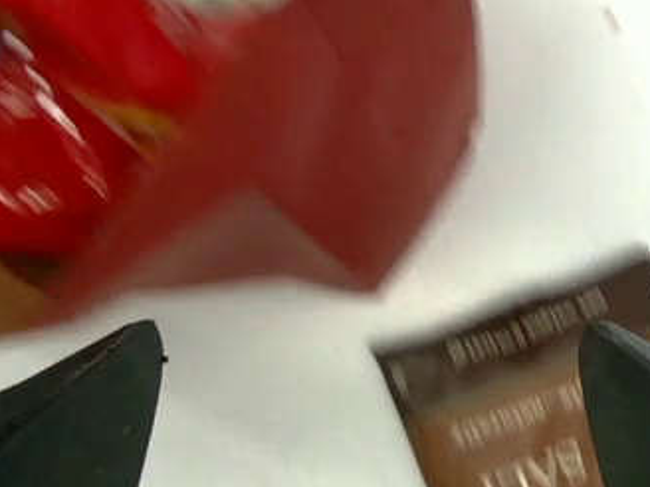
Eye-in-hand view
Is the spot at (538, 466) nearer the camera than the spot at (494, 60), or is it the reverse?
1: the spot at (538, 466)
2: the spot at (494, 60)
1
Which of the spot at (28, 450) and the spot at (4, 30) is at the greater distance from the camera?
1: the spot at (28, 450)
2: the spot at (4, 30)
2
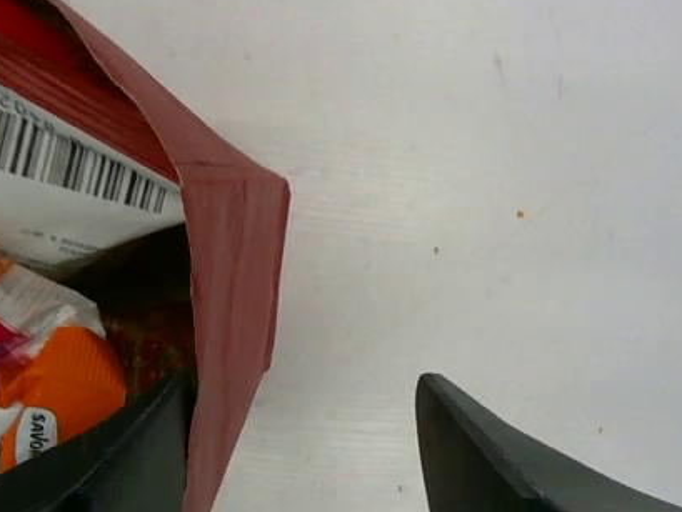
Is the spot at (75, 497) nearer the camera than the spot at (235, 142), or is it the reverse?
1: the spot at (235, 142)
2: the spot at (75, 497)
2
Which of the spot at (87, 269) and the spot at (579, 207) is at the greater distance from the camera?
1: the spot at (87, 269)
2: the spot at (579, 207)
2
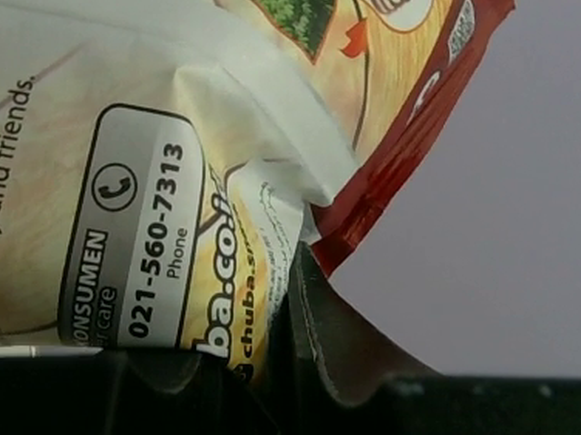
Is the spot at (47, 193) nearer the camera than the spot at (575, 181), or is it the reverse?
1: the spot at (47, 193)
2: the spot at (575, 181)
1
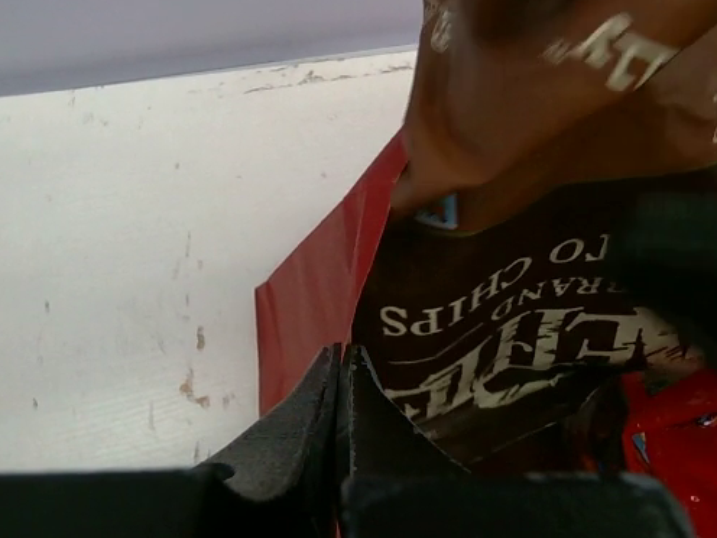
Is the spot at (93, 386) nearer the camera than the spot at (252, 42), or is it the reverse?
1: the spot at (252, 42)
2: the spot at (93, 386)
2
